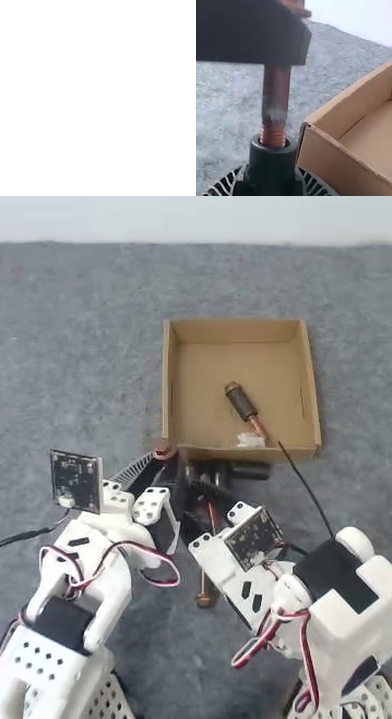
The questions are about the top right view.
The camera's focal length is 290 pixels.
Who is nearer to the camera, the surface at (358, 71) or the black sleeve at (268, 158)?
Closer: the black sleeve at (268, 158)
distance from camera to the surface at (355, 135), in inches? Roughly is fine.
Around 10 in.
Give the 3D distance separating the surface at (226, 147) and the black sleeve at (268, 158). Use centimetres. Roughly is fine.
approx 11 cm
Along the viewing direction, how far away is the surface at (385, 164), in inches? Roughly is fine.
9 in or so.
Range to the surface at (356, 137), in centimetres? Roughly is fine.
Looks like 25 cm.
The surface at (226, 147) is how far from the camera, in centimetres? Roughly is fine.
It's roughly 21 cm from the lens.
